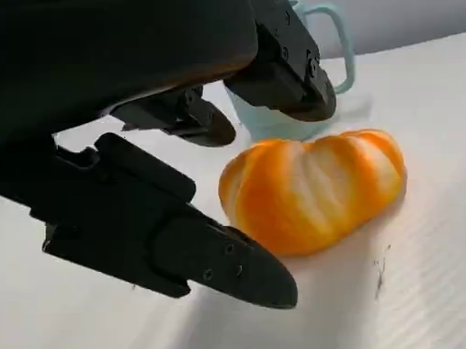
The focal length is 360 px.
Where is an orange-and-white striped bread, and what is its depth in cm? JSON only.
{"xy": [312, 187], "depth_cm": 17.6}
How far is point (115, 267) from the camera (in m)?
0.09
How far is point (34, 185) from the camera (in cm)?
7.6
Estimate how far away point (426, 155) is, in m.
0.23
